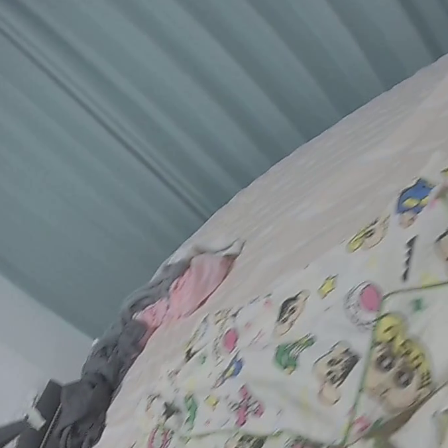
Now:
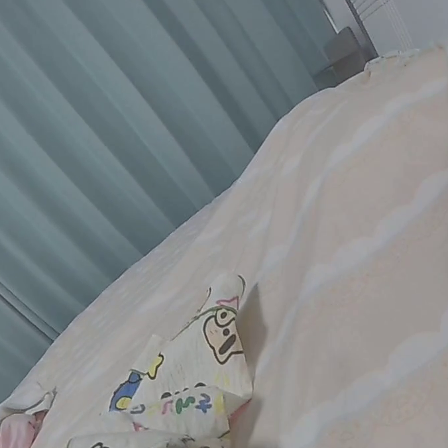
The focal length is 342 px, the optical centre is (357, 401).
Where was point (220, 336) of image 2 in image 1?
out of view
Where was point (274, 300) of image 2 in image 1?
out of view
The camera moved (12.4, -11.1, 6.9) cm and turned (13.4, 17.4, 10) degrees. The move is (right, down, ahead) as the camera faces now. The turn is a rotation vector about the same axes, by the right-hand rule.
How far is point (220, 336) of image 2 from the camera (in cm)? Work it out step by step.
Same point in image 1: out of view, so can't triangulate
Depth ≈ 20.7 cm
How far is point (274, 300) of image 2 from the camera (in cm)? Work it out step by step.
Same point in image 1: out of view, so can't triangulate
Depth ≈ 22.2 cm
